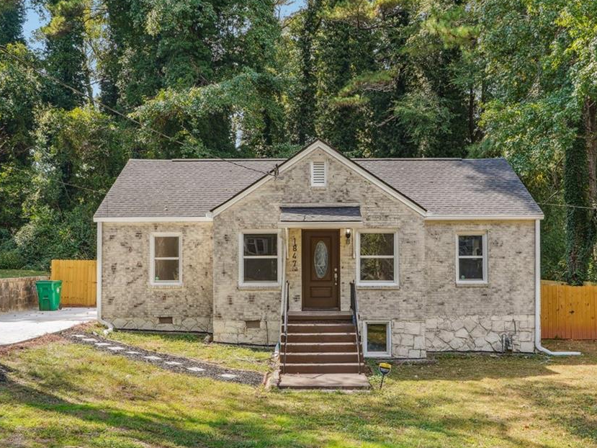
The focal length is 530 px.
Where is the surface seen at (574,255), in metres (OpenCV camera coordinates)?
(10.97, 1.25, 20.63)

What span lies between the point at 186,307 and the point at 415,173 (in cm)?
882

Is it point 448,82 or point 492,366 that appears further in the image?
point 448,82

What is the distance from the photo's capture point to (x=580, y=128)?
69.2ft

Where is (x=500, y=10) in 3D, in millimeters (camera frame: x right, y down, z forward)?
(8799, -9316, 22826)

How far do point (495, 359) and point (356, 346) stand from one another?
15.1ft

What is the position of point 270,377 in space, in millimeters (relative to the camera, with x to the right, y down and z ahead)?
(-622, 3420, 11905)

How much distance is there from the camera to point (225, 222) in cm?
1512

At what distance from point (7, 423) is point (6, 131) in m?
29.0

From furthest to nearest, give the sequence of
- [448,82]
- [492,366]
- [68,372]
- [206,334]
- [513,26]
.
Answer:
[448,82], [513,26], [206,334], [492,366], [68,372]

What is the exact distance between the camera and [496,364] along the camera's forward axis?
14.1 meters

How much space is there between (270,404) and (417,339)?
5881 mm

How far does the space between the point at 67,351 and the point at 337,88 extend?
23.4m

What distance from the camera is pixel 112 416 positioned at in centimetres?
812

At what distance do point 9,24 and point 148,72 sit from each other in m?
11.5

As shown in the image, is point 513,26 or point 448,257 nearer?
point 448,257

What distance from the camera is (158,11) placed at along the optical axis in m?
28.4

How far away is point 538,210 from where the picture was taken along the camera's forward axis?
15.6 meters

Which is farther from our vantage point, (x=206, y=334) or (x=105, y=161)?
(x=105, y=161)

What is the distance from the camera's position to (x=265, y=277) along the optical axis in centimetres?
1546

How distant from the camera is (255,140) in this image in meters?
31.8

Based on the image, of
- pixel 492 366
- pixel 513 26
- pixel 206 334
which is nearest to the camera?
pixel 492 366

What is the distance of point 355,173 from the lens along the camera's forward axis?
48.9ft
